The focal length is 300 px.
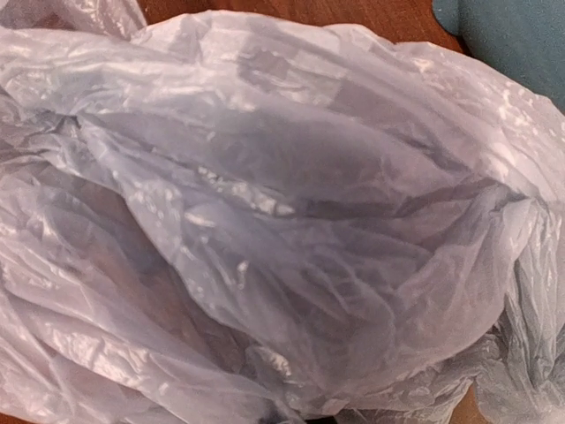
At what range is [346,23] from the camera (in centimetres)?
14.9

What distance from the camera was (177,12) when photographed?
12.0 cm

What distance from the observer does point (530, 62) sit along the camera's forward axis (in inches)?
5.01

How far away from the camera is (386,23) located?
15.9 cm

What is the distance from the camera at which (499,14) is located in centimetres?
12.4

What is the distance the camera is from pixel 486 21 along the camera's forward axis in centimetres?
13.5

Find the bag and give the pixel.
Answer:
[265, 221]
